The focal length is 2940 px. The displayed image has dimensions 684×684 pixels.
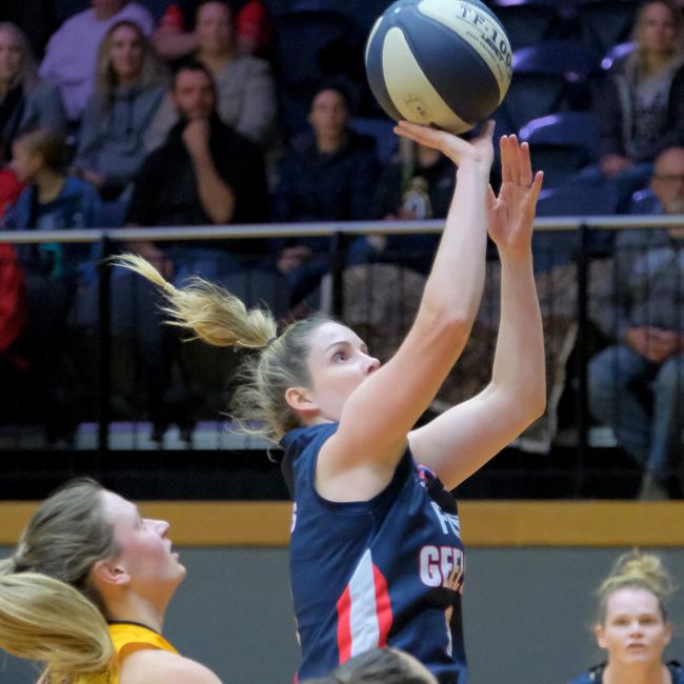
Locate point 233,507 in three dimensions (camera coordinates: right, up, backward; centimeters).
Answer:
(-42, -64, -1137)

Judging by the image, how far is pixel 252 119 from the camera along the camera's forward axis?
13.9 metres

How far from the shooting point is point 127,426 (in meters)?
12.4

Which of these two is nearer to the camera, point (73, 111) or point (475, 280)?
point (475, 280)

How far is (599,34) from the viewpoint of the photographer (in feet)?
47.7

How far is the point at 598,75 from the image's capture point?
1420 centimetres

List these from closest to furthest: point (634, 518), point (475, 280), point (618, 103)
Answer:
point (475, 280)
point (634, 518)
point (618, 103)

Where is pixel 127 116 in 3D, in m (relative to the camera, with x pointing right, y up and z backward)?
(-1.03, 1.08, -14.09)

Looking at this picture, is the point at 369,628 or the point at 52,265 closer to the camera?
the point at 369,628

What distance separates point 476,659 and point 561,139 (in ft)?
11.3

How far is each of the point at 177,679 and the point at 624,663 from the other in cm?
444

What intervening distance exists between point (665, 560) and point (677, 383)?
27.1 inches

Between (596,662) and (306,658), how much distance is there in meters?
5.69

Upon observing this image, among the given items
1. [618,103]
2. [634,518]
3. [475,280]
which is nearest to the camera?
[475,280]

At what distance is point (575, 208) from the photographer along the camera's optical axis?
12969 mm

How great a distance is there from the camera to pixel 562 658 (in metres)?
11.1

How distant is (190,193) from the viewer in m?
13.2

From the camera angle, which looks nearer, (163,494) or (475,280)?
(475,280)

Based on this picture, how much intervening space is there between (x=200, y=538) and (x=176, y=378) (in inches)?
42.3

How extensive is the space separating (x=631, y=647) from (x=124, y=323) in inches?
167

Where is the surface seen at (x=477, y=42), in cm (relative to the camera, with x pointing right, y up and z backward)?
(25, 56, -550)

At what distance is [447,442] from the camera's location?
5395mm

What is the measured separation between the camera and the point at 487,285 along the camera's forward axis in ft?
38.7
